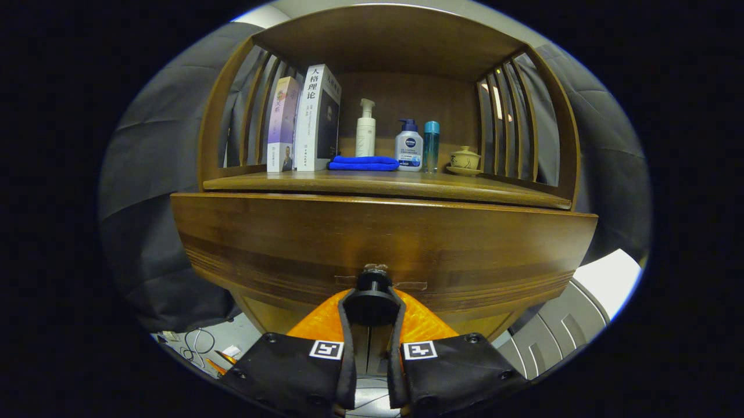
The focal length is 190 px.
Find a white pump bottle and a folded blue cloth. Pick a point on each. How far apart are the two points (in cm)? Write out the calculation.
White pump bottle: at (365, 128), depth: about 38.5 cm
Folded blue cloth: at (363, 163), depth: about 35.6 cm
Offset across the image: about 10.8 cm
Depth offset = 38.5 - 35.6 = 2.9 cm
Total distance = sqrt(offset across the image^2 + depth offset^2) = sqrt(10.8^2 + 2.9^2) = 11.2 cm
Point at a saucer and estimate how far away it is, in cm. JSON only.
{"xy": [464, 171], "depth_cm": 39.8}
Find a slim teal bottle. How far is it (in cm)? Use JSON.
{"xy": [431, 146], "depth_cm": 39.5}
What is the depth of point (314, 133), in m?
0.30
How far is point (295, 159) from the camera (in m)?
0.35
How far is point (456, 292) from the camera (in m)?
0.15
